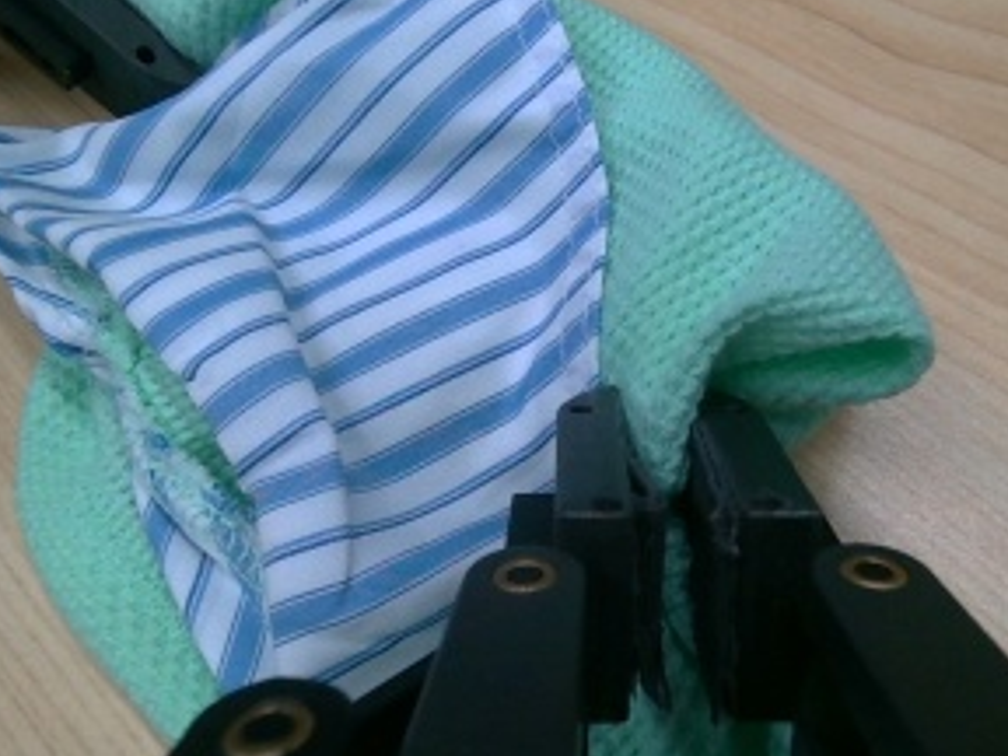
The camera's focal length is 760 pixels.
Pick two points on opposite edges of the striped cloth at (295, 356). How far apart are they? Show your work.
Actual span ≈ 7.0 cm
Opposite edges: (120, 426), (602, 236)
Span in pixels = √((602 - 120)² + (426 - 236)²) = 518 px
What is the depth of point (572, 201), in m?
0.114
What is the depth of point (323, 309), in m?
0.110
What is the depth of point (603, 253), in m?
0.107
